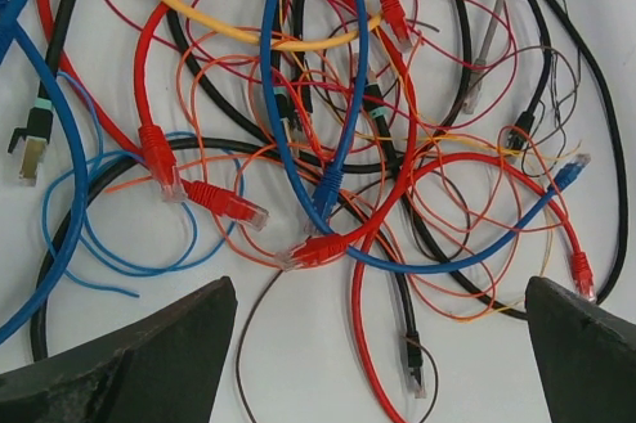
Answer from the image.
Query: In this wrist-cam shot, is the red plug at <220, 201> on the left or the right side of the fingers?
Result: left
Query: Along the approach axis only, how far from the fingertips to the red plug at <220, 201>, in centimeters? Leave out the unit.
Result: 10.1
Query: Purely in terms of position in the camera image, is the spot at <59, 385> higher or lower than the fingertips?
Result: lower
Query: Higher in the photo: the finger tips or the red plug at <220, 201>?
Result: the red plug at <220, 201>
